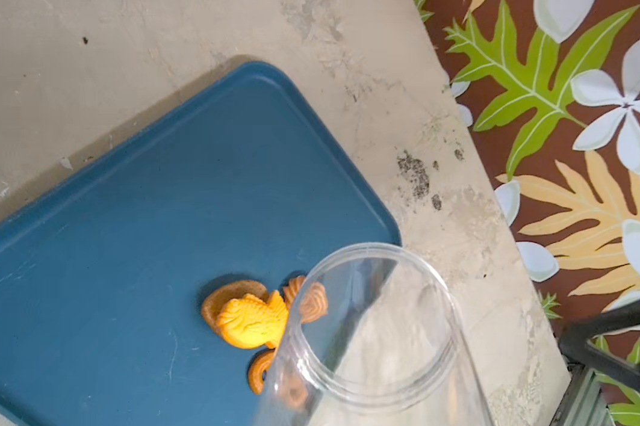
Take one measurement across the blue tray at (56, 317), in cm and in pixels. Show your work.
Real size ≈ 30.6 cm
Opposite edges: (20, 425), (333, 138)
Size in pixels = √((333 - 20)² + (425 - 138)²) = 425 px
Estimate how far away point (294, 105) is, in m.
0.38
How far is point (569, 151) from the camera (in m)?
0.57
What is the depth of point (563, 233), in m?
0.62
